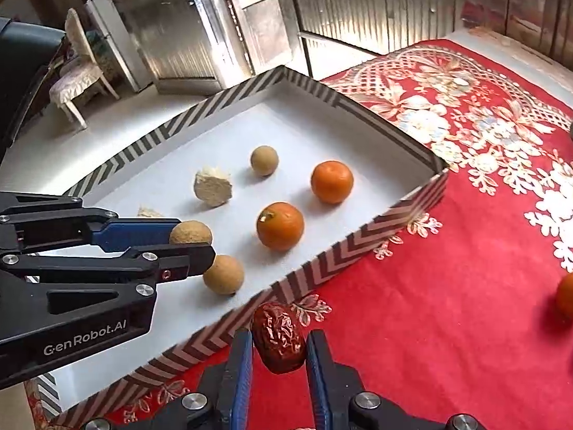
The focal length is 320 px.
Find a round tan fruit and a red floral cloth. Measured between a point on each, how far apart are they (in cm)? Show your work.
Round tan fruit: at (225, 277), depth ≈ 20.1 cm
Red floral cloth: at (447, 324), depth ≈ 17.3 cm
Offset across the image ≈ 14.0 cm
Depth offset = 20.1 − 17.3 = 2.8 cm
Distance = √(offset across the image² + depth offset²) = √(14.0² + 2.8²) = 14.3 cm
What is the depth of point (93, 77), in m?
2.140
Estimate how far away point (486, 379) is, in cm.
14.9
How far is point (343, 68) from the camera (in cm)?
92.9
